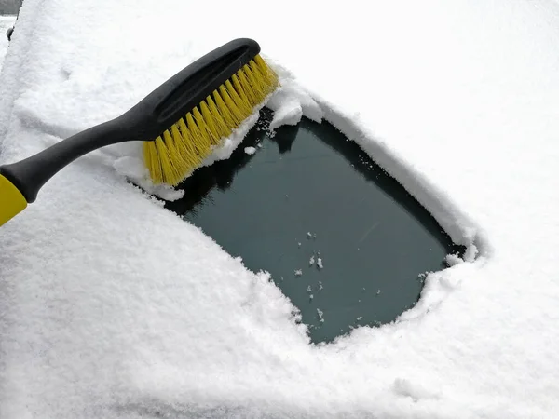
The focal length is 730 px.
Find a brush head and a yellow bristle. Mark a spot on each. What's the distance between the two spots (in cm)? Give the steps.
Brush head: at (202, 108), depth ≈ 91.8 cm
Yellow bristle: at (208, 123), depth ≈ 92.5 cm
Difference across the image ≈ 1.9 cm
Depth difference = 92.5 - 91.8 = 0.7 cm
Straight-line distance = sqrt(difference across the image^2 + depth difference^2) = sqrt(1.9^2 + 0.7^2) = 2.0 cm
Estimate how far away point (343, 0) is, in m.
1.106
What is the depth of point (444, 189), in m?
0.904
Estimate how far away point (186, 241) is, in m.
0.826
